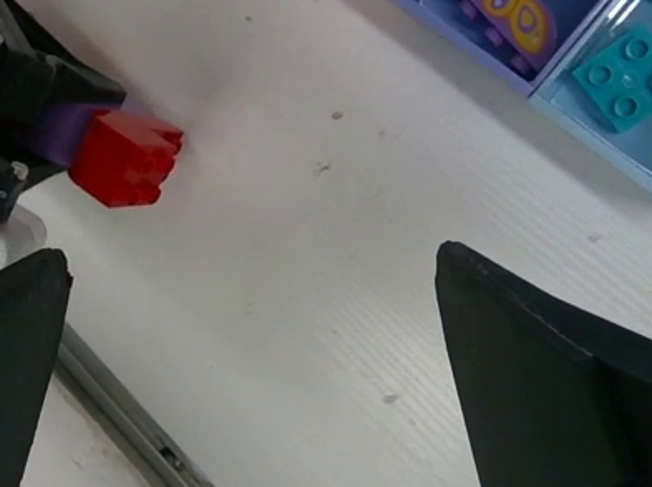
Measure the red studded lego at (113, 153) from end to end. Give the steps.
Actual size ≈ 4.4 cm
Endpoints: (83, 139), (165, 178)
Apparent size = √((165 − 83)² + (178 − 139)²) = 91 px
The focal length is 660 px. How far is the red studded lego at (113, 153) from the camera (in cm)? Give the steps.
Distance = focal length × actual size / apparent size = 660 × 4.4 / 91 = 31.9 cm
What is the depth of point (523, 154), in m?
0.29
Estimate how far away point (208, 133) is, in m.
0.36
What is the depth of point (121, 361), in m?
0.39
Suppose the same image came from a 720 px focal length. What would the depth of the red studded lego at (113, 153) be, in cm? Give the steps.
Distance = focal length × actual size / apparent size = 720 × 4.4 / 91 = 34.8 cm
